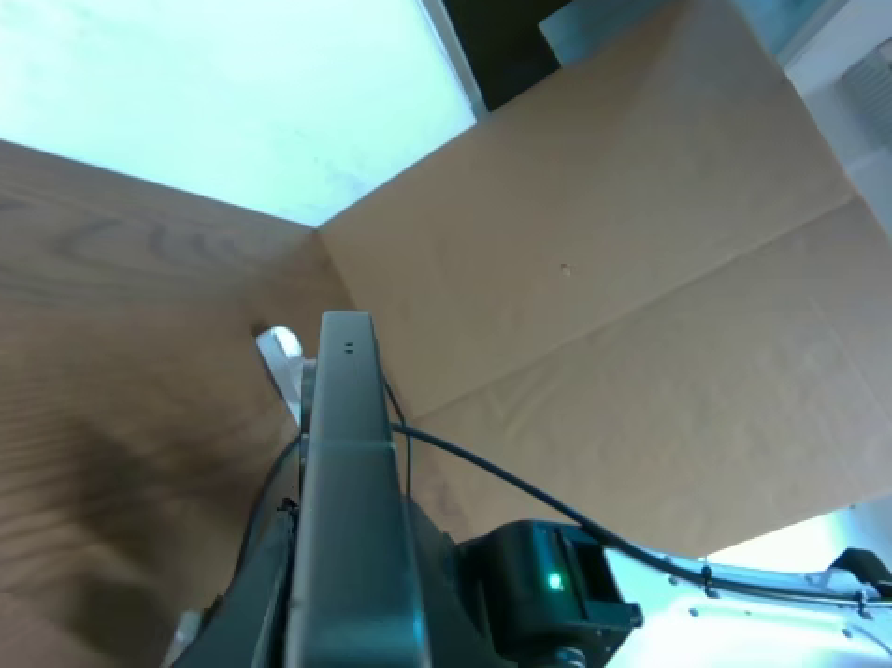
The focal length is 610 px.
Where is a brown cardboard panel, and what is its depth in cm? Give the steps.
Pixel: (634, 275)
Endpoints: (506, 104), (782, 525)
Size in the image = sqrt((782 - 506)^2 + (525 - 104)^2) = 503 px
Actual size: about 80.7 cm
Distance from the camera = focal length * actual size / size in the image = 610 * 80.7 / 503 = 97.9 cm
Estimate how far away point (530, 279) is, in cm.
105.0
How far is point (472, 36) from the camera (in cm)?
88.3
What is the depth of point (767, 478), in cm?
93.0
